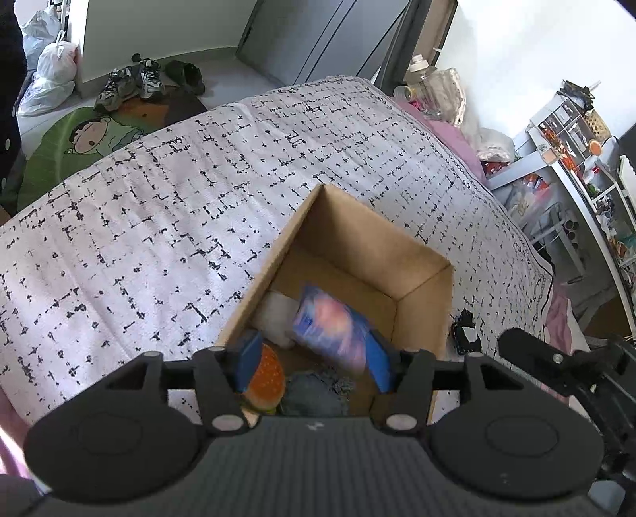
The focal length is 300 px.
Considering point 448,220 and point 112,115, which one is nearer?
point 448,220

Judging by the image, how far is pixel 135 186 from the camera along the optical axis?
0.855 ft

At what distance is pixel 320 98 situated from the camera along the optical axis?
49.7cm

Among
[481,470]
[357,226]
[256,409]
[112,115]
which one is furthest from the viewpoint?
[112,115]

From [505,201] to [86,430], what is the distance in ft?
4.04

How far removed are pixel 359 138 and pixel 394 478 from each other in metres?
0.53

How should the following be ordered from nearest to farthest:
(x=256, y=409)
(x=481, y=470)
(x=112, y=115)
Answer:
(x=481, y=470), (x=256, y=409), (x=112, y=115)

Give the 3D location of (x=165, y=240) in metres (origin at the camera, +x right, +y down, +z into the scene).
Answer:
(-0.145, -0.025, 0.261)

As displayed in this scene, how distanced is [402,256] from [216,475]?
0.27m

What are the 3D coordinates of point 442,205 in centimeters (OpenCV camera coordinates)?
(23.9, -11.3, 51.0)

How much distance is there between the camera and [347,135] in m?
0.49

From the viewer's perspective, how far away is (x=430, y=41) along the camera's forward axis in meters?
0.78

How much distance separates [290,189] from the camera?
36.2 centimetres

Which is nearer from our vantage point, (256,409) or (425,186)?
(256,409)

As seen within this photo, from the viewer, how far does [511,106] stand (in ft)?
2.68

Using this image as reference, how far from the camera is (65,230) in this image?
0.21 metres

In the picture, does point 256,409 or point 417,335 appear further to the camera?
point 417,335

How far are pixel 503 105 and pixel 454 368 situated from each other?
3.927 feet

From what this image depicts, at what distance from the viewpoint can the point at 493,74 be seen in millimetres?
790

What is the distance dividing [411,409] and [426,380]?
17 mm

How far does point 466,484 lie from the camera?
38 millimetres

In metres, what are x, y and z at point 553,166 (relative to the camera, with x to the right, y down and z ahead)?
(0.620, -0.257, 0.547)

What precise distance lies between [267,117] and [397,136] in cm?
29.0
